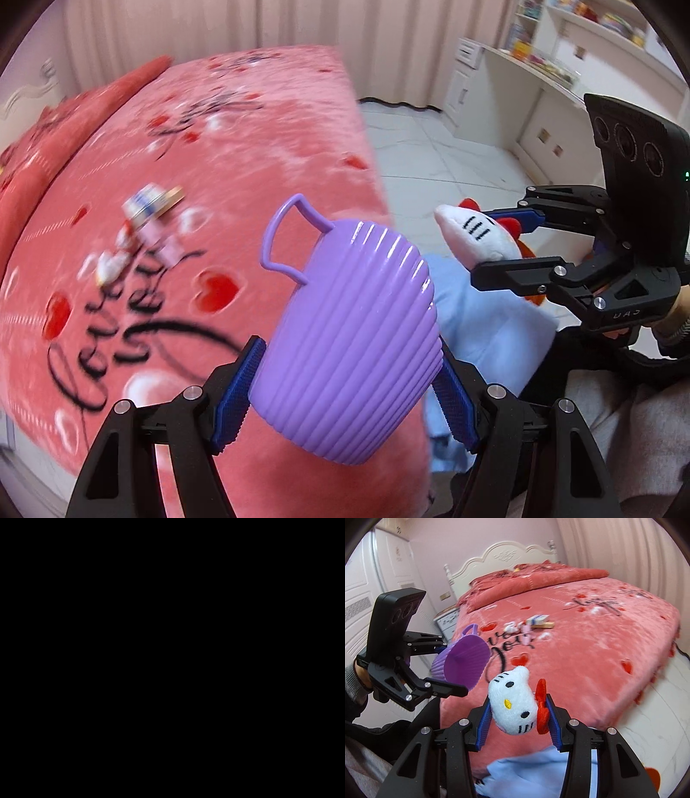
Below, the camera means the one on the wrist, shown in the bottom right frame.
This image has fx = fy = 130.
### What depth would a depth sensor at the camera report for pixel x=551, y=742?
about 22 cm

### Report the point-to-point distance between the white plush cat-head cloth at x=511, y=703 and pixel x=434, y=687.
about 9 cm

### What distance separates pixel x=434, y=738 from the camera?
about 6 cm

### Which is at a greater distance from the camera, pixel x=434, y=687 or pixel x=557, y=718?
pixel x=434, y=687

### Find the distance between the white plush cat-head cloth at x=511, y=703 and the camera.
about 10 cm

